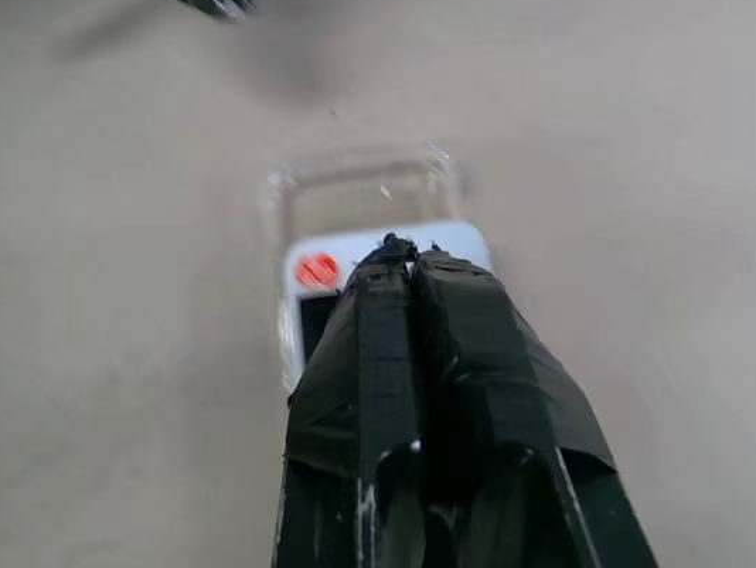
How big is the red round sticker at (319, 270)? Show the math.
Physical span ~ 1.2 cm
Endpoints: (296, 268), (339, 272)
Span in the image = sqrt((339 - 296)**2 + (272 - 268)**2) = 43 px
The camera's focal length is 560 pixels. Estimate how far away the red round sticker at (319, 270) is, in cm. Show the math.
Distance from the camera = focal length * physical span / span in the image = 560 * 1.2 / 43 = 15.6 cm
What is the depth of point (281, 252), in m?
0.164
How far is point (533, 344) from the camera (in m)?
0.067
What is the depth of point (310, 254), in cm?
15.7
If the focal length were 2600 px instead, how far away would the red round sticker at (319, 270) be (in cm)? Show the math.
Distance from the camera = focal length * physical span / span in the image = 2600 * 1.2 / 43 = 72.6 cm
